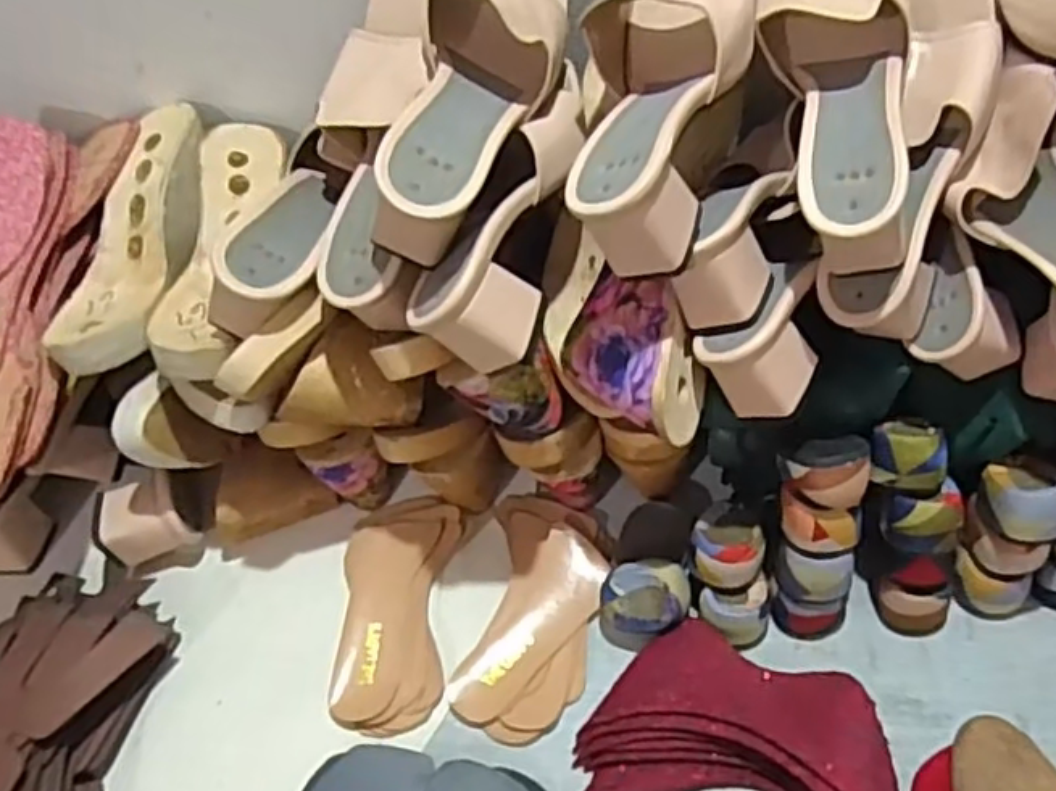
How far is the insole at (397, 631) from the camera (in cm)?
70.4
